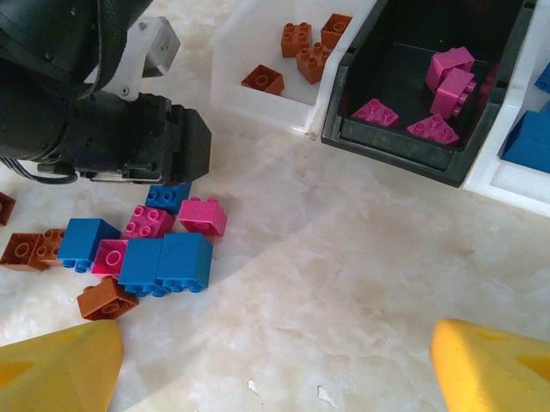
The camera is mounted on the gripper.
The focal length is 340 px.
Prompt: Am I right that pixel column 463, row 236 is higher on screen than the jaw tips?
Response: Yes.

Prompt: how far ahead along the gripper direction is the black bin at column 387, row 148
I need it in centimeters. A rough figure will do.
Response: Close to 20 cm.

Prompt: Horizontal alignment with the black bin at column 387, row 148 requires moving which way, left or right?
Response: Confirmed: right.

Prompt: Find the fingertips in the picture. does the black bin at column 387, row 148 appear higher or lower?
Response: The black bin at column 387, row 148 is higher in the picture.

